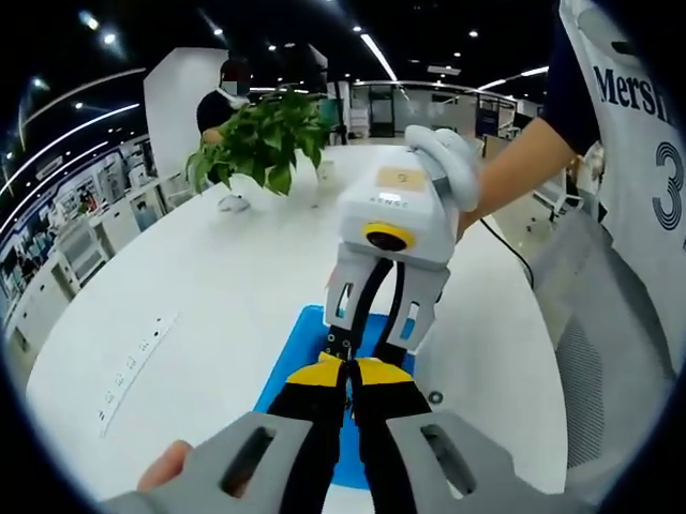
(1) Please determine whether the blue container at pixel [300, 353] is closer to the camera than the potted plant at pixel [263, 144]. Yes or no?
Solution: Yes.
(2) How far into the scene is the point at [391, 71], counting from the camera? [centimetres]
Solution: Around 444.7 cm.
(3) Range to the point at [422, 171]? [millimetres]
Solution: Around 109 mm.
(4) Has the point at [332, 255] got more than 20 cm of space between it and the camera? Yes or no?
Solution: Yes.
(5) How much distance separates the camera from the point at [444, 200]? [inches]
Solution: Around 4.7 in.
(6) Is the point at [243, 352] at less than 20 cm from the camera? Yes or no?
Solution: No.
